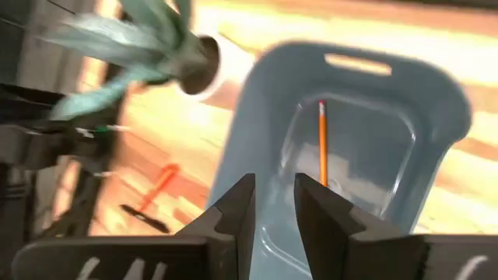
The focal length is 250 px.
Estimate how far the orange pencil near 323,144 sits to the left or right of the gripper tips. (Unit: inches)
It's 3 in to the right.

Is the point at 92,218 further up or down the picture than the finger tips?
The point at 92,218 is further down in the picture.

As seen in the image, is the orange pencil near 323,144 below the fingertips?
No.

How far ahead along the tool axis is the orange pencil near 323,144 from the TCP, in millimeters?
The orange pencil near 323,144: 215 mm.

